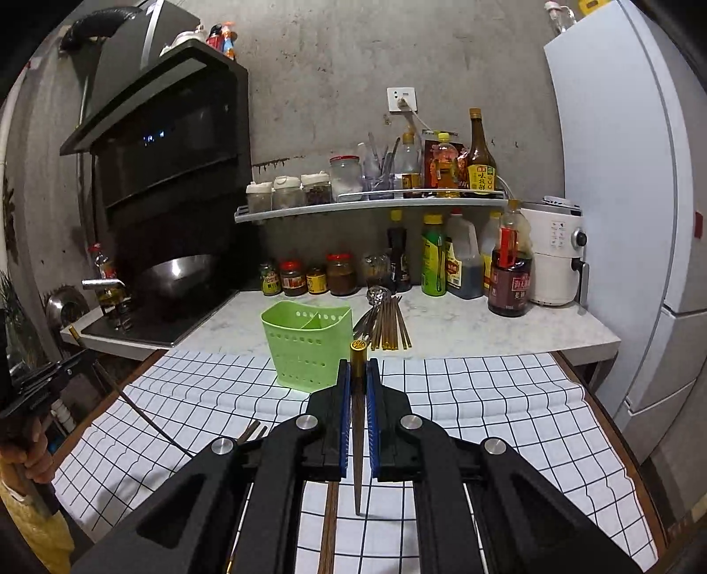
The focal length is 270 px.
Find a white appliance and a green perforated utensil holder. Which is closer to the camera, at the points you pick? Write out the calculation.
White appliance: pixel (558, 238), depth ≈ 55.7 cm
Green perforated utensil holder: pixel (308, 339), depth ≈ 39.8 cm
Depths: 39.8 < 55.7
Answer: green perforated utensil holder
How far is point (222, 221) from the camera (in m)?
0.85
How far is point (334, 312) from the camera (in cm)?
45.8
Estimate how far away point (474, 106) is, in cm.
63.4
